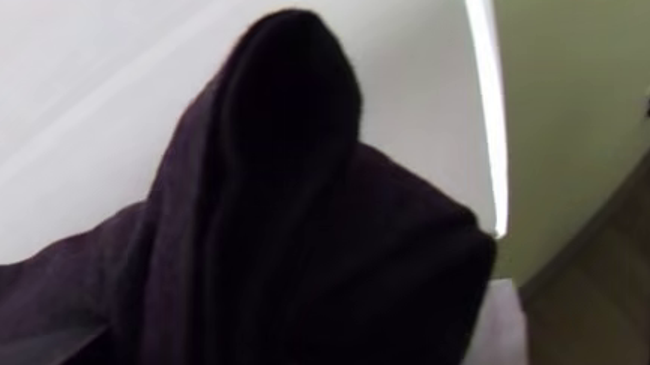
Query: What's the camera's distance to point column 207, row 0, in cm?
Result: 33.6
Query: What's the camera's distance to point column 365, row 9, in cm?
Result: 41.8
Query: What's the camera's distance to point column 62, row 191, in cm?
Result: 35.8
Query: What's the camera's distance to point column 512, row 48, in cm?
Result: 49.3
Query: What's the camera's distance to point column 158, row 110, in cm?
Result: 36.5
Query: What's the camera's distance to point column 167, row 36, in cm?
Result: 33.5
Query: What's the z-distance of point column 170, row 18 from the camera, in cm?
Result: 32.8
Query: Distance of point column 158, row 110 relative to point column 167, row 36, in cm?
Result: 5.9
